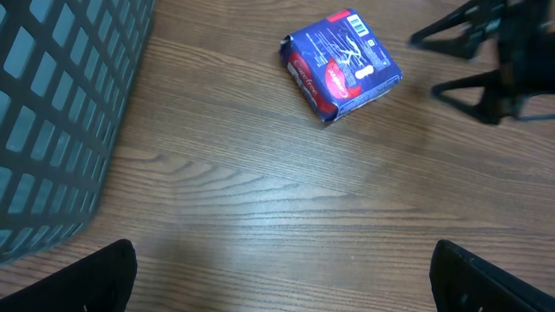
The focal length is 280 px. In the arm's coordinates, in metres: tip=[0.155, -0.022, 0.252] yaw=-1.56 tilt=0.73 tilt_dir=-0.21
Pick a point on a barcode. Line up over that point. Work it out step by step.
Barcode: at (353, 18)
Where the gripper would land: (236, 235)
Gap right in the picture ≈ 0.142 m
Gap up in the picture ≈ 0.288 m
Picture right, in the arm's axes = (cos(yaw), sin(yaw)) = (cos(-1.56), sin(-1.56)) = (0.011, -1.000)
Picture up, in the arm's axes = (-sin(yaw), cos(yaw)) = (1.000, 0.011)
Move = gap right × picture right + gap up × picture up = 0.142 × (0.011, -1.000) + 0.288 × (1.000, 0.011) = (0.290, -0.139) m
New position = tip + move = (0.155, -0.022) + (0.290, -0.139) = (0.445, -0.161) m
Length of the move = √(0.290² + (-0.139)²) = 0.322 m
Already lined up (within 0.02 m)? 0.322 ≥ 0.02, so no
